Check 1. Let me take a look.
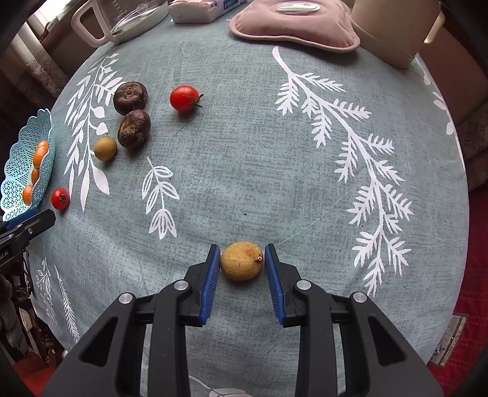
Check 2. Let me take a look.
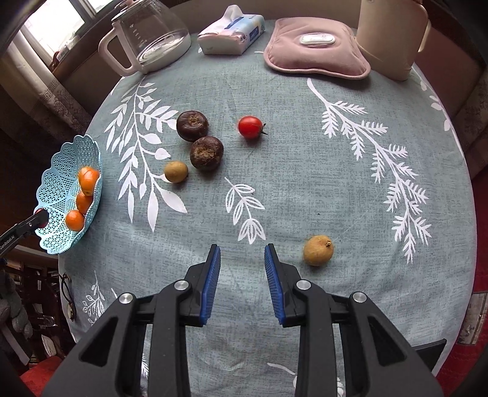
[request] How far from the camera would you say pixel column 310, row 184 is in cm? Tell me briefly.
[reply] Depth: 18.5 cm.
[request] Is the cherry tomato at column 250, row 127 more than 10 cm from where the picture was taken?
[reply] yes
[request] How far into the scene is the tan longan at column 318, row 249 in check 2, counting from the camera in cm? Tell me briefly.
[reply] 14.7 cm, roughly.
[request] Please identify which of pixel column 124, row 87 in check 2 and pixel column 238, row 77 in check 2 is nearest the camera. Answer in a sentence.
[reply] Pixel column 238, row 77 in check 2 sits closer.
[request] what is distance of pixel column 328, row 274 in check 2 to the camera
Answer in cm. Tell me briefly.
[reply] Approximately 15.7 cm.
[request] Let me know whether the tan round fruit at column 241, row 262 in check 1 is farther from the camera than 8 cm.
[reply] yes
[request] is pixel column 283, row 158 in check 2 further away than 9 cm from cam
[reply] yes
